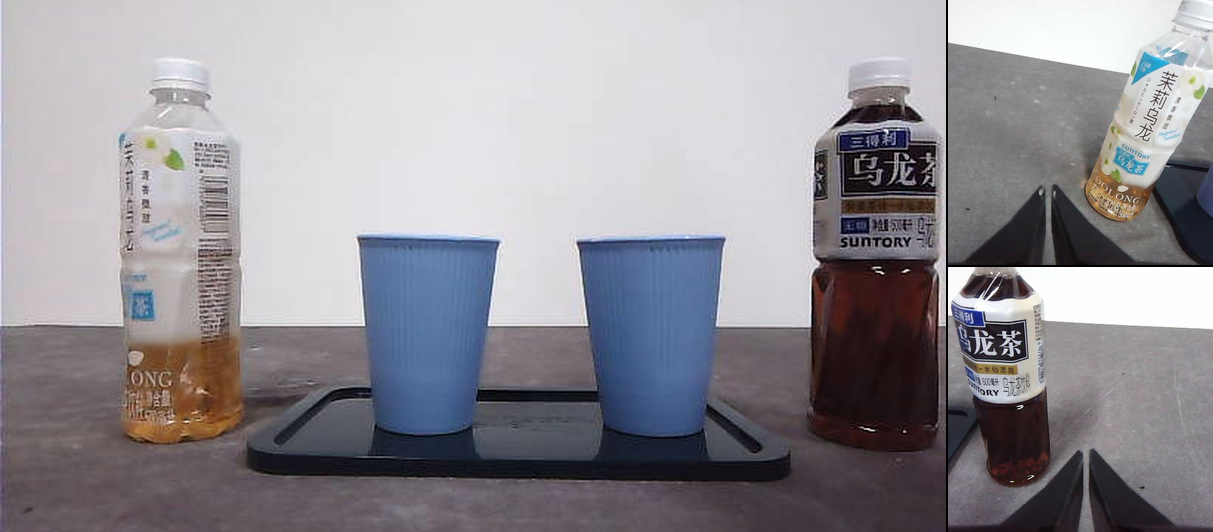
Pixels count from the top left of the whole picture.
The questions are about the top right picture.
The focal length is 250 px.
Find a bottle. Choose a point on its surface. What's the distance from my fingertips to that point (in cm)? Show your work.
Where the fingertips would meet: pixel (1050, 193), depth ≈ 12.3 cm
Bottle: pixel (1146, 115), depth ≈ 20.6 cm
Ahead = object depth - fingertip depth = 20.6 - 12.3 = 8.3 cm
Right of the fingertips ≈ 7.9 cm
Down from the fingertips ≈ -4.4 cm
Distance = sqrt(ahead^2 + right^2 + down^2) = sqrt(8.3^2 + 7.9^2 + (-4.4)^2) = 12.3 cm
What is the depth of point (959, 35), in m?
0.658
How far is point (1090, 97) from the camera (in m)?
0.547
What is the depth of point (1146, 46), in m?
0.203
